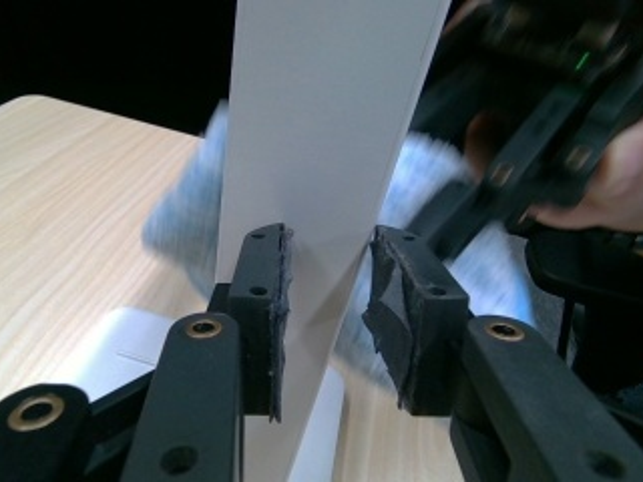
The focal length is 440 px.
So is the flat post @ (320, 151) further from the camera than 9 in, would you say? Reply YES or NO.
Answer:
NO
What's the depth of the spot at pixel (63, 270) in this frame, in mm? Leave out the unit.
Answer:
329
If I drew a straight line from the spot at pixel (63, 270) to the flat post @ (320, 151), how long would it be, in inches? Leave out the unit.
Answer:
12.3
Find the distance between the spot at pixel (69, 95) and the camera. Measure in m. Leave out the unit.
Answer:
1.231
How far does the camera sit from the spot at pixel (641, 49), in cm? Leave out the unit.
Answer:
15.6
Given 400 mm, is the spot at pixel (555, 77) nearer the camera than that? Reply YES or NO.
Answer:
YES
